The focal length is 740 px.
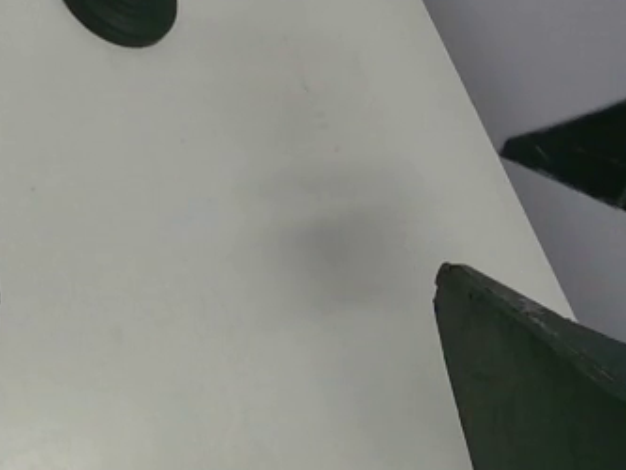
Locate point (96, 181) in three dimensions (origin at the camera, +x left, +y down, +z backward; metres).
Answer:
(0.159, -0.039, -0.527)

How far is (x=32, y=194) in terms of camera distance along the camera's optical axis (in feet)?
1.601

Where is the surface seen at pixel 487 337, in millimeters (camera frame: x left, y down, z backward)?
(-28, 17, -126)

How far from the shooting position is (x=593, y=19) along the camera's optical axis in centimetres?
88.4

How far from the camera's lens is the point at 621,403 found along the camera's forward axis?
86 millimetres

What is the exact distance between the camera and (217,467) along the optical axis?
1.668 feet

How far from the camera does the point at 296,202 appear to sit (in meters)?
0.659

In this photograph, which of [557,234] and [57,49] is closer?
[57,49]

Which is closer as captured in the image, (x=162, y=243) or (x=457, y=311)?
(x=457, y=311)

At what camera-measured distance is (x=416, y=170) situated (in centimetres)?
79.9

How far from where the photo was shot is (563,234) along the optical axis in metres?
0.947

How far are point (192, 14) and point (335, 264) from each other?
263mm

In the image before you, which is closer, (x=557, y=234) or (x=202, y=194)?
(x=202, y=194)

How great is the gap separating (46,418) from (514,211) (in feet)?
2.038

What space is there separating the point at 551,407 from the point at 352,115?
67.7 centimetres

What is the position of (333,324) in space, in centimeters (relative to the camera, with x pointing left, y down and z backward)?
(-1.6, 7.4, -63.2)

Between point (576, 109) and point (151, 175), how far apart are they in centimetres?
56.9

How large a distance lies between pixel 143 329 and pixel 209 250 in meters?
0.092

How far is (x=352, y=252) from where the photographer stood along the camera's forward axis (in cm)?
68.3

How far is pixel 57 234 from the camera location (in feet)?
1.606

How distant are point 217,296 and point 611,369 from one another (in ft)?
1.573

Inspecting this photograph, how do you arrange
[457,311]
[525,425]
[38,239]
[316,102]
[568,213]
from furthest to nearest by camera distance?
[568,213] > [316,102] > [38,239] > [457,311] > [525,425]

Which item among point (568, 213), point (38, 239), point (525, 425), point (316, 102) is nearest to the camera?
point (525, 425)
